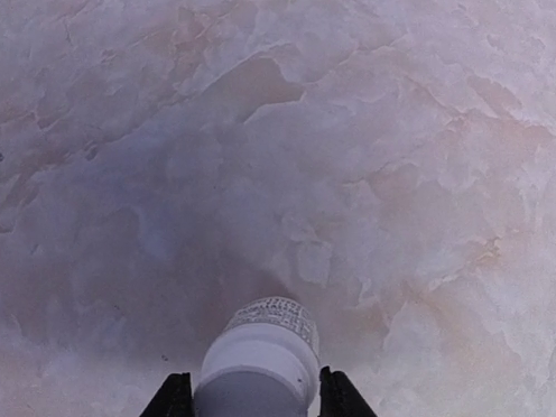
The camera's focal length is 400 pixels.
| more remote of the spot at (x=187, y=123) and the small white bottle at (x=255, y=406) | The spot at (x=187, y=123). |
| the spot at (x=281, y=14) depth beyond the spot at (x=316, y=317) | 26 mm. |
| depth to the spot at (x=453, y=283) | 147 mm. |
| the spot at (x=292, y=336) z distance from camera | 97 mm. |
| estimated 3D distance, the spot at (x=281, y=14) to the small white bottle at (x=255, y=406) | 166 mm. |
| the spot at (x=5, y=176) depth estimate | 168 mm. |
